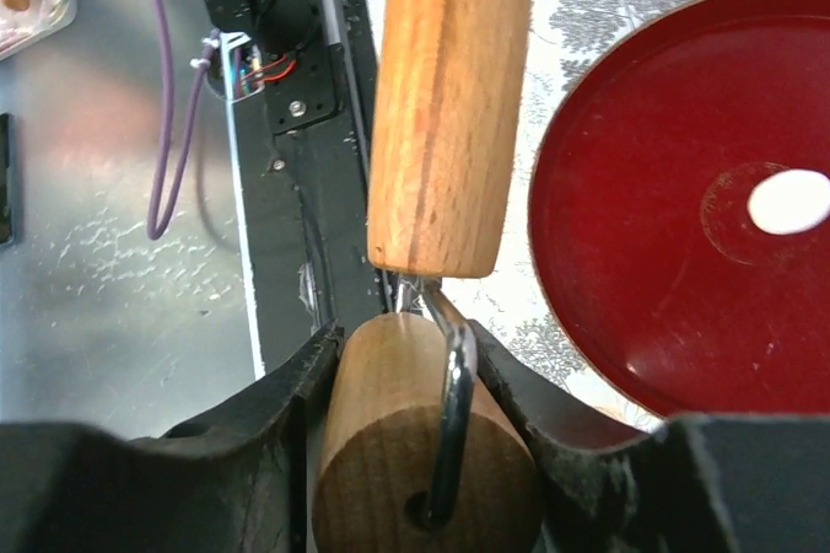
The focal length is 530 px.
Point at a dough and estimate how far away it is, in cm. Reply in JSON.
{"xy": [792, 200], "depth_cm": 32.2}
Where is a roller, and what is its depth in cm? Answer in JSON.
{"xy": [447, 111], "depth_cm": 8.5}
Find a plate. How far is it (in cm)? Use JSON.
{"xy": [668, 295], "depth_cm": 36.3}
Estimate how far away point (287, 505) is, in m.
0.074
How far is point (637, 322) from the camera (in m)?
0.368
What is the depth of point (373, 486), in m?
0.073
